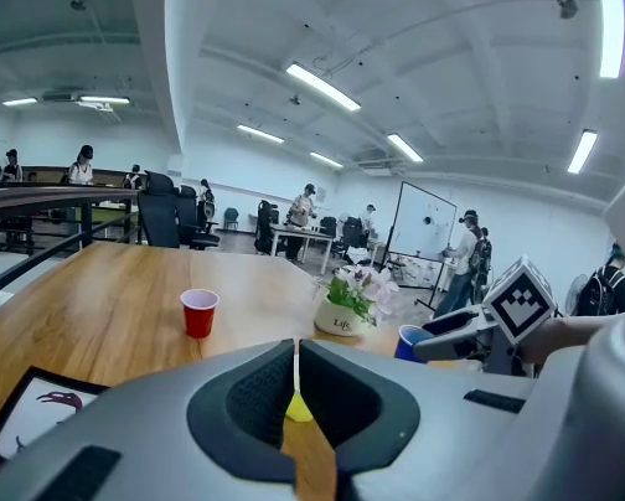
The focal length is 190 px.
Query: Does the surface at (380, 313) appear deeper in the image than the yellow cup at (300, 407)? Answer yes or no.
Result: yes
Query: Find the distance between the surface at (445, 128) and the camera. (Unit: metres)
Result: 3.333 metres
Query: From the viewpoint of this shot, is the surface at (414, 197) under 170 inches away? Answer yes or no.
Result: yes
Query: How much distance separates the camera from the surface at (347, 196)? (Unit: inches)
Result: 251.3 inches
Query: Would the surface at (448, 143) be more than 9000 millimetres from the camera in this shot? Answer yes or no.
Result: no
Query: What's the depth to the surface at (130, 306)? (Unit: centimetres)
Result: 29.8 centimetres
